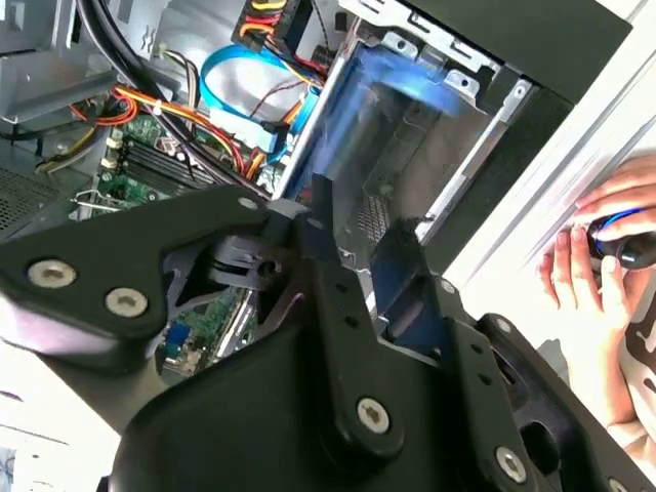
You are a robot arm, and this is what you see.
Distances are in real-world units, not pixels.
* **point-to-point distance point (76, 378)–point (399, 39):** 7.2 in
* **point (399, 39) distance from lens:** 7.3 in
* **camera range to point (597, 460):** 3.1 in
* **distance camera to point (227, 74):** 13.5 in
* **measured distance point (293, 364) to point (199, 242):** 1.4 in
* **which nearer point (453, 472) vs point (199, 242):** point (453, 472)
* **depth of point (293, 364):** 2.9 in
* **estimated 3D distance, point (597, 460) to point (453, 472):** 1.3 in
